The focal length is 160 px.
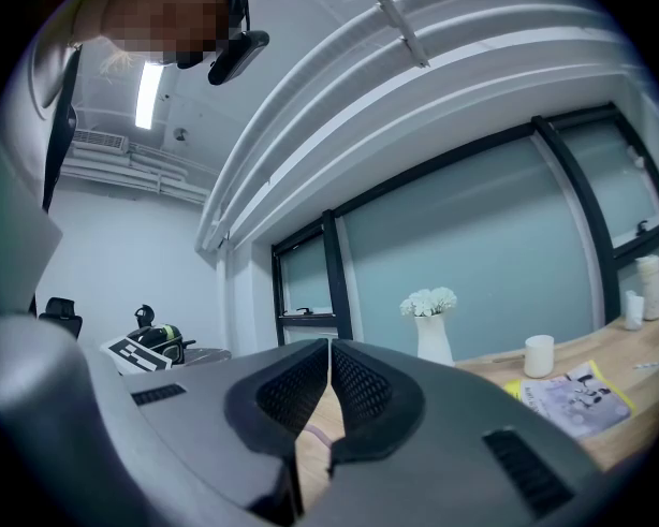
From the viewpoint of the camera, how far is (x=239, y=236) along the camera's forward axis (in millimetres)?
1936

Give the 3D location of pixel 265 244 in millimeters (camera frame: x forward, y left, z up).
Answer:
(1824, 750, 226)

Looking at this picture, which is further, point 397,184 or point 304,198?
point 304,198

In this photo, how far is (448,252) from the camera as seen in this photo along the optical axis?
0.780m

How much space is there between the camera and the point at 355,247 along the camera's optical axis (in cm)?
120.7

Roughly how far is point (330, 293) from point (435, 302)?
3.084 feet

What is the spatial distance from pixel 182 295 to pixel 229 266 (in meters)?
0.761

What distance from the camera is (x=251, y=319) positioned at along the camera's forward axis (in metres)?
1.528

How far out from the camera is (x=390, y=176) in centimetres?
96.6

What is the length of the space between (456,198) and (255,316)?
1.915 metres

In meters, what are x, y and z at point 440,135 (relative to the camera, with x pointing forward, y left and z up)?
(0.624, -0.592, 0.685)

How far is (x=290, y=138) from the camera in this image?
81.1cm

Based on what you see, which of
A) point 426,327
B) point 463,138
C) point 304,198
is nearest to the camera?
point 426,327

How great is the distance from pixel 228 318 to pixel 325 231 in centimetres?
167.6

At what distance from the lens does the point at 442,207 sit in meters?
0.808

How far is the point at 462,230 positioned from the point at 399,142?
1.916 ft

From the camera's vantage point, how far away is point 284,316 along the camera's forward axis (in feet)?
5.306

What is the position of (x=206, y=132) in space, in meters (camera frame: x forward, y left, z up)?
(1.521, 1.681, 1.776)

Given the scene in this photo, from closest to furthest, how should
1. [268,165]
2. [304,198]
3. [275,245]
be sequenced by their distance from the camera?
[268,165], [304,198], [275,245]

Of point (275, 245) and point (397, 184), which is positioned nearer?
point (397, 184)

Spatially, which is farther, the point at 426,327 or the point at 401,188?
the point at 401,188

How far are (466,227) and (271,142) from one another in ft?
6.629

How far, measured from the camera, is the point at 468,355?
63.8cm
